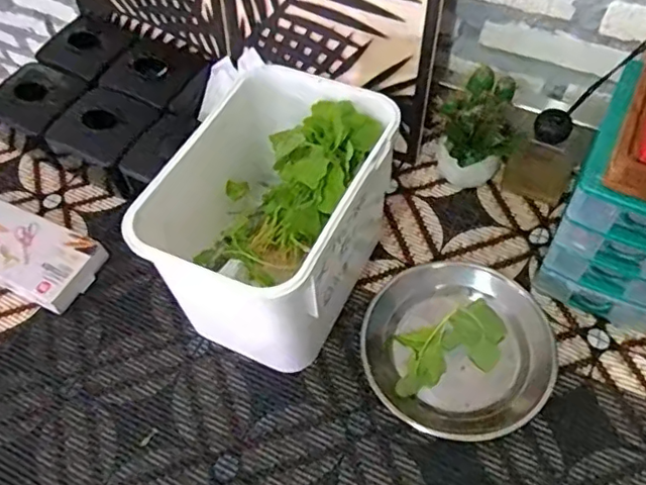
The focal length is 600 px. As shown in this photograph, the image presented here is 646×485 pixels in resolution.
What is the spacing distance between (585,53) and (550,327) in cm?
32.4

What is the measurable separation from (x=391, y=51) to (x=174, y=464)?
0.545m

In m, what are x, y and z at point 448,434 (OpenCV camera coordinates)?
(0.133, 0.204, 0.631)

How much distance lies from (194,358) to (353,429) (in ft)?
0.665

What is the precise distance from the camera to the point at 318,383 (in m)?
0.673

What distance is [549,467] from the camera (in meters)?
0.610

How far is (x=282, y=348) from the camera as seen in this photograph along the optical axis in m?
0.644

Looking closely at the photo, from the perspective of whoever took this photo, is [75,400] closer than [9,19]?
Yes

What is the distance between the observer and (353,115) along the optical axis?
64.9 cm

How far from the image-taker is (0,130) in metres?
0.895

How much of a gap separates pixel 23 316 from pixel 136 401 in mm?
197

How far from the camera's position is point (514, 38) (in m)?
0.727

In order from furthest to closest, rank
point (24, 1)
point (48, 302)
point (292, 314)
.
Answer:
point (24, 1) → point (48, 302) → point (292, 314)

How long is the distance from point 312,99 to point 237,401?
1.152 ft

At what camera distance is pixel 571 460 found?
0.612 m

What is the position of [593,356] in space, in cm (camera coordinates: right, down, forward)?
(30.5, 12.8, 67.2)

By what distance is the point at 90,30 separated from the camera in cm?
92.9

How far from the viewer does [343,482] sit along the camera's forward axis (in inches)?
24.15

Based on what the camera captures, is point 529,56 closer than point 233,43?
Yes

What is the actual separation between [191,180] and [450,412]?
37.7cm

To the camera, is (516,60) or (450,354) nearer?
(450,354)

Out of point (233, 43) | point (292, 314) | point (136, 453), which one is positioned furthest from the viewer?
point (233, 43)

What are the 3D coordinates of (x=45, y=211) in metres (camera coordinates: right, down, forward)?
(-0.392, -0.044, 0.844)
